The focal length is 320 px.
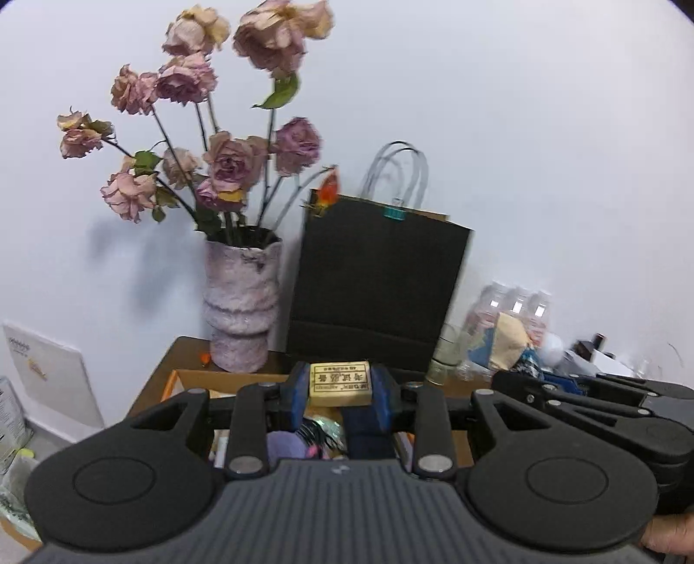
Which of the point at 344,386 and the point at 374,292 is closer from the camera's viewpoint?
the point at 344,386

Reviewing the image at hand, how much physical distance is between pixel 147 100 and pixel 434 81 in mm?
452

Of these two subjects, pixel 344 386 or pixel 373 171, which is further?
pixel 373 171

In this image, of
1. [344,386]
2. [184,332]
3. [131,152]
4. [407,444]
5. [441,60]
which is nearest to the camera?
[344,386]

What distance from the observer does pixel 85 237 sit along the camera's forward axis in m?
0.544

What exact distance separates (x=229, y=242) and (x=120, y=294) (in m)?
0.374

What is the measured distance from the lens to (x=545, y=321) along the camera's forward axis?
0.615 meters

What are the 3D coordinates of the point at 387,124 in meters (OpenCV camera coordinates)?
(0.076, -0.280, 0.492)

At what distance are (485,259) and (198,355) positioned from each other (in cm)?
58.7

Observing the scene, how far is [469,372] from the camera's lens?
0.665 meters

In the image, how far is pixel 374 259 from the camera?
1.586ft

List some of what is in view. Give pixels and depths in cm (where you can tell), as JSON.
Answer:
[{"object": "eraser", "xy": [340, 383], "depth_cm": 13.3}, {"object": "box", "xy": [186, 381]}]

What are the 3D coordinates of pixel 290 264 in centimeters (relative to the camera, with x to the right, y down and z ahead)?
(-9.4, -4.8, 58.2)

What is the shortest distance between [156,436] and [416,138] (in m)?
0.558

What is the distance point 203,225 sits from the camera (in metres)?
0.425

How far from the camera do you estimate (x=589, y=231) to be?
22.49 inches

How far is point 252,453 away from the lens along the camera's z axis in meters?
0.064

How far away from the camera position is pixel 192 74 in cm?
23.2
